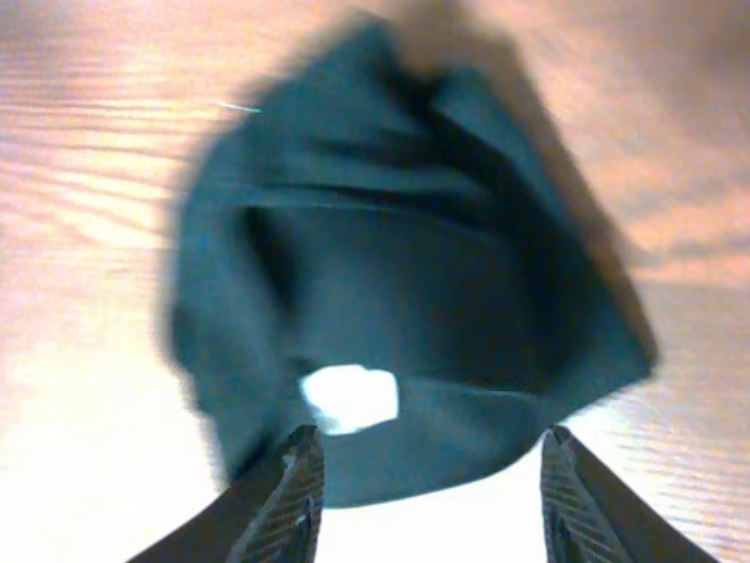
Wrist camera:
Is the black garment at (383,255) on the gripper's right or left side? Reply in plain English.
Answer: With respect to the fingers, the black garment at (383,255) is located on the left.
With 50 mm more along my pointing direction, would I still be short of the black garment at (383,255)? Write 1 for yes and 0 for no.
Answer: 1
